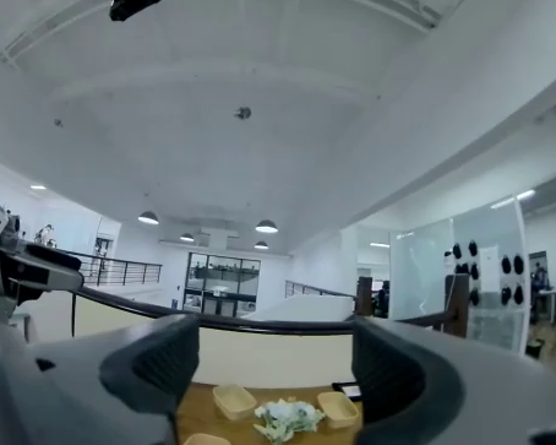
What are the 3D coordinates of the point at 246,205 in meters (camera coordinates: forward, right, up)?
(5.285, -0.903, 0.498)

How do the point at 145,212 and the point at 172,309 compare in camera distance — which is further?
the point at 145,212

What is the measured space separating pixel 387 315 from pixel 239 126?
4618 millimetres

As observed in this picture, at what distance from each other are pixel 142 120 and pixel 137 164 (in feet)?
4.796

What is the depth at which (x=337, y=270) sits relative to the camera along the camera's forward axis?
359.0cm

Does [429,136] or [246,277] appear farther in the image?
[246,277]

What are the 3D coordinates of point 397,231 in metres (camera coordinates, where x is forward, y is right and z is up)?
(3.789, 2.706, -0.184)

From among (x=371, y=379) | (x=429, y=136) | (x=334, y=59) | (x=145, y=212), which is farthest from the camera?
(x=145, y=212)

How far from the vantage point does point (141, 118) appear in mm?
2481

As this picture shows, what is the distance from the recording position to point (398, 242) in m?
3.748

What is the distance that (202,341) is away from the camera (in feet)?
2.191

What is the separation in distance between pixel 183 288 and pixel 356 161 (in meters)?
6.277

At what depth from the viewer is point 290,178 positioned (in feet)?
13.323

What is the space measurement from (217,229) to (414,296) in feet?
19.129

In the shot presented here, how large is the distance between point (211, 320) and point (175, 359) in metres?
0.823

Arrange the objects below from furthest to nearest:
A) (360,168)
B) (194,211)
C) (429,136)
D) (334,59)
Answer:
(194,211), (360,168), (334,59), (429,136)

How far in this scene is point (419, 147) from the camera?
1419mm

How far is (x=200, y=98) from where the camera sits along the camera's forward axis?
7.507ft

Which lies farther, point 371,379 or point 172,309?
point 172,309

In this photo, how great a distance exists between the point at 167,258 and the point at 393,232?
6980 mm

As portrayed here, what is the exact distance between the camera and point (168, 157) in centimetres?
343.6

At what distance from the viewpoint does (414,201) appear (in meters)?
3.435

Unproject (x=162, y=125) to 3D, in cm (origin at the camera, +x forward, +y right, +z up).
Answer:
(268.2, -199.3, 169.1)
